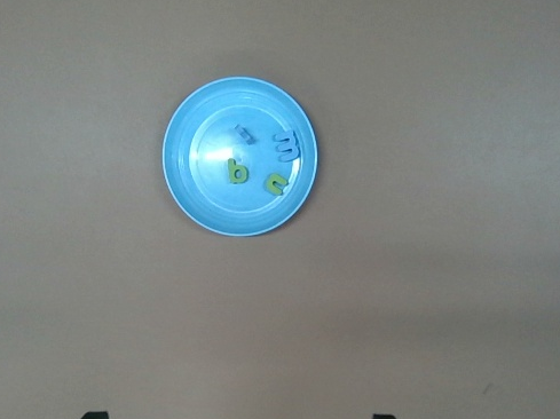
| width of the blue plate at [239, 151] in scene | 198 millimetres |
